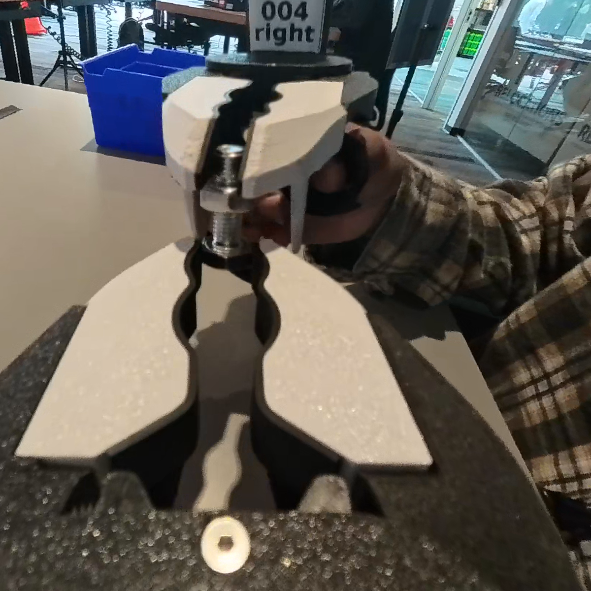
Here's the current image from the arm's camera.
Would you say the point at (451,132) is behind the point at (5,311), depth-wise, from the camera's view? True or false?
true
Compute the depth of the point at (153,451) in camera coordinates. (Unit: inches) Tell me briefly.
The depth is 2.6 in.
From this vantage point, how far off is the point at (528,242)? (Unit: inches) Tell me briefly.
It's roughly 14.1 in from the lens.
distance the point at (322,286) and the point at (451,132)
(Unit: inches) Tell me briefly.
Estimated: 179.7 in.
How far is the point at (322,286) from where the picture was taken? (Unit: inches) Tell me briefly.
4.1 in, roughly.
